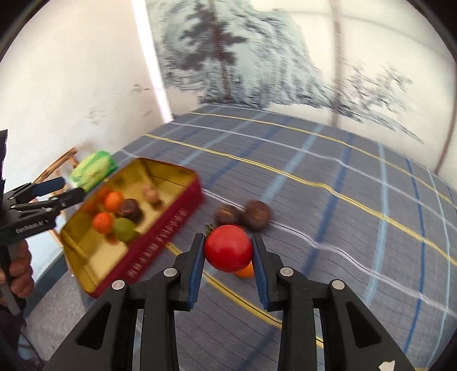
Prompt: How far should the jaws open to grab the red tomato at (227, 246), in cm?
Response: Approx. 3.0cm

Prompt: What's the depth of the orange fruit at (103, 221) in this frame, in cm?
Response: Approx. 23.9cm

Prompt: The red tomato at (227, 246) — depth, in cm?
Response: Approx. 9.8cm

